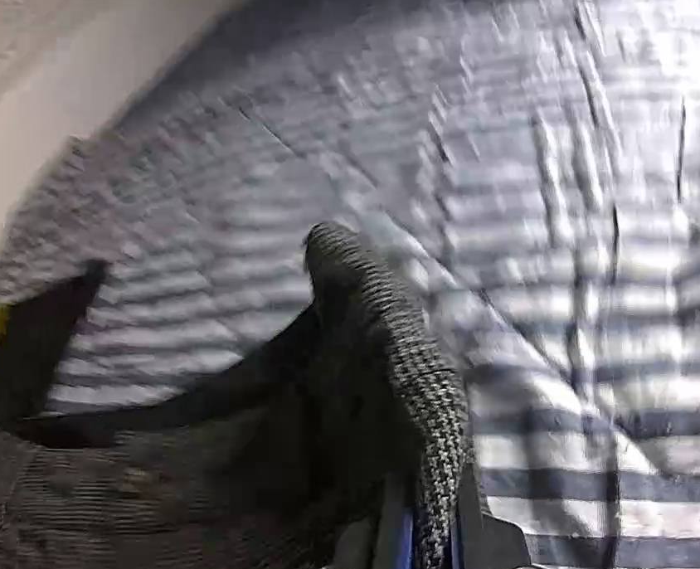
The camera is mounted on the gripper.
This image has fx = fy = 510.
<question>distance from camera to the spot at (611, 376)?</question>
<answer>~158 mm.</answer>
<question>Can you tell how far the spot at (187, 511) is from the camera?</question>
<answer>~193 mm.</answer>
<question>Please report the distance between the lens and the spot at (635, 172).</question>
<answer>~212 mm.</answer>
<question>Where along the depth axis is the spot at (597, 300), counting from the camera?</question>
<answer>~180 mm.</answer>
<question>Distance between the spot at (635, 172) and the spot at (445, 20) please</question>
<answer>~306 mm.</answer>
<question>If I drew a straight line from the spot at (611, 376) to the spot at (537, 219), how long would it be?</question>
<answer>~88 mm.</answer>
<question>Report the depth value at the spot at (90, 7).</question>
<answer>~731 mm.</answer>
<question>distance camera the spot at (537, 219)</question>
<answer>~221 mm.</answer>
